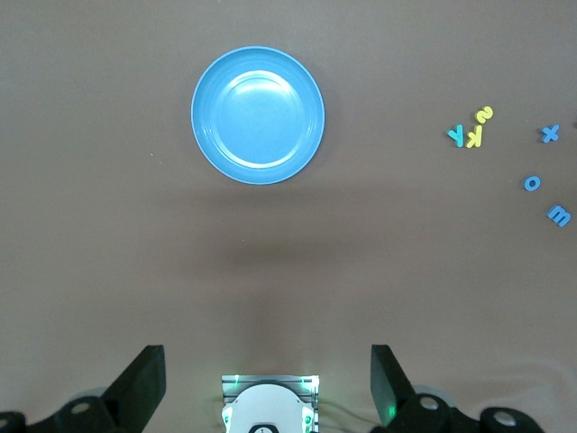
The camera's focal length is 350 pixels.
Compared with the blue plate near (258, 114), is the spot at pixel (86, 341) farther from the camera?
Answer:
Yes.
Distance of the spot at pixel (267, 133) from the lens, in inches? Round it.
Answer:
21
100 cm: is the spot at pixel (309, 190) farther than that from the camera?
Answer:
No.
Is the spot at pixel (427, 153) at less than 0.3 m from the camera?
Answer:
No.
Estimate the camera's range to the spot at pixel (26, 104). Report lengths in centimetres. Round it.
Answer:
53
